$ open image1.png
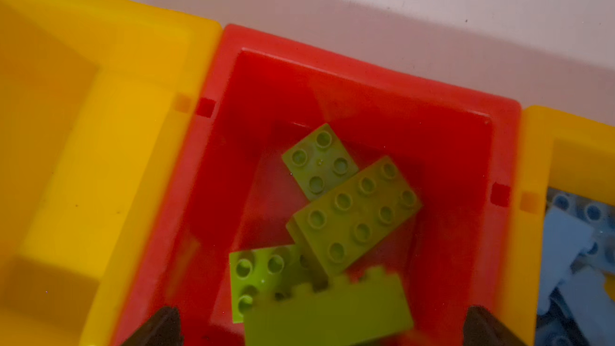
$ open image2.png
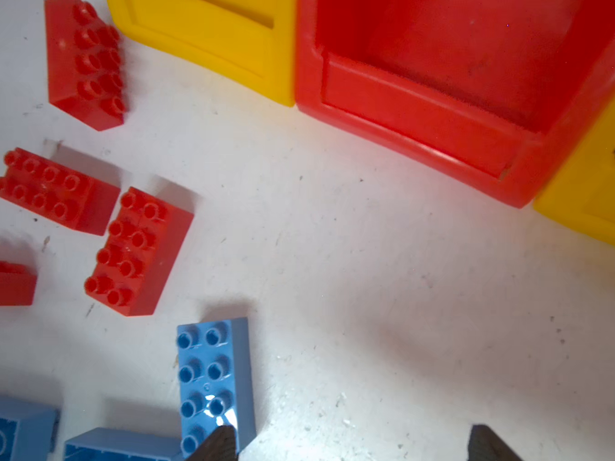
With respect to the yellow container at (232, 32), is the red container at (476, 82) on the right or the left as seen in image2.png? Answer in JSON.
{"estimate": "right"}
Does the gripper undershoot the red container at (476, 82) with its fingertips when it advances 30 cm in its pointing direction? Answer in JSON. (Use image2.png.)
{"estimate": false}
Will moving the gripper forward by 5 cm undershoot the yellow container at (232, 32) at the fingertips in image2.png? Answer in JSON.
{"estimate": true}
